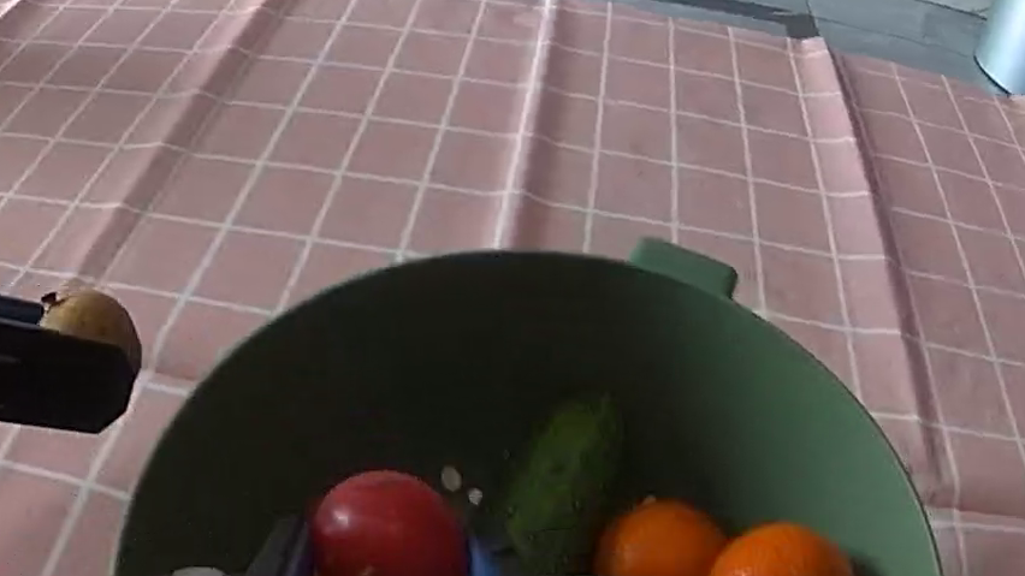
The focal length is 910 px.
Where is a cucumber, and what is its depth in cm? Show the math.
Position in the image: (556, 506)
Endpoints: (513, 469), (611, 503)
Apparent size = sqrt((611 - 513)**2 + (503 - 469)**2) = 104 px
True size ~ 2.9 cm
Depth = focal length * true size / apparent size = 910 * 2.9 / 104 = 25.4 cm
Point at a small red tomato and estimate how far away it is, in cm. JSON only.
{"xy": [389, 545], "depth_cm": 13.0}
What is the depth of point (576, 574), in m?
0.236
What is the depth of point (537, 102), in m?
0.437
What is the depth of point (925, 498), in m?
0.280
